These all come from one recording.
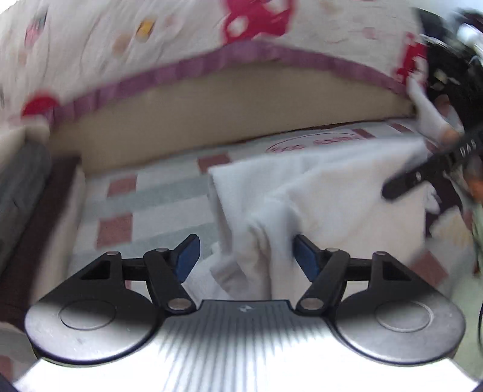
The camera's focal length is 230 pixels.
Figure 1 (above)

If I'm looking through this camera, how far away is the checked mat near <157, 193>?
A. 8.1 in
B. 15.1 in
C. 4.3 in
B
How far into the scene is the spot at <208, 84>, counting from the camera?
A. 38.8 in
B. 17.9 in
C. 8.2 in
B
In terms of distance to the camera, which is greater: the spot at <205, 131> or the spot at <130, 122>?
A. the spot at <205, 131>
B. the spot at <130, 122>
A
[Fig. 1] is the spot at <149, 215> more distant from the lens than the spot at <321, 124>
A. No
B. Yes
A
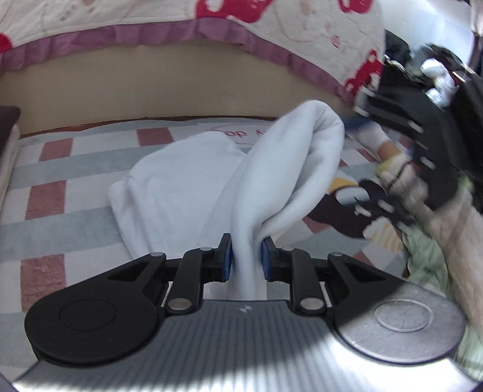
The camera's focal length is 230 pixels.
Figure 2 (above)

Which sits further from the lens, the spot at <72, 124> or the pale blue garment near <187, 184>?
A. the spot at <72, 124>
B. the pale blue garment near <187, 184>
A
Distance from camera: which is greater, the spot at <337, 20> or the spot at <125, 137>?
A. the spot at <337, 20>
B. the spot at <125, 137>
A
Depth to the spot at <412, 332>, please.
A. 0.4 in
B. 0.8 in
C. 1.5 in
C
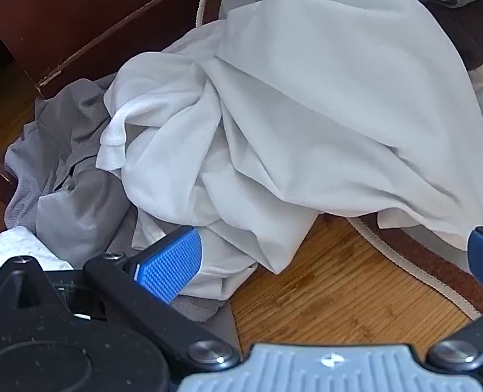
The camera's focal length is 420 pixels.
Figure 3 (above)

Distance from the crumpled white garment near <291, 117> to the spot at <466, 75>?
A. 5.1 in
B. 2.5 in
A
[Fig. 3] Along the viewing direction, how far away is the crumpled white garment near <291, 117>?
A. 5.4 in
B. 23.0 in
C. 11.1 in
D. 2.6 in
C
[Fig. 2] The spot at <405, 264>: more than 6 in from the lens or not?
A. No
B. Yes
B
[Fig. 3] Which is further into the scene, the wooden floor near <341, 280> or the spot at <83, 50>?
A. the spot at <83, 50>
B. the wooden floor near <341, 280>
A
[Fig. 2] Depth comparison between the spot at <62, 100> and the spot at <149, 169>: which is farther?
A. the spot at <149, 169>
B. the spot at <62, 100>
B
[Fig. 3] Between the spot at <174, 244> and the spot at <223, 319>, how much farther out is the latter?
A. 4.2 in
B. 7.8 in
B
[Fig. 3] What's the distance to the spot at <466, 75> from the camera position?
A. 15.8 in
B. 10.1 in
B
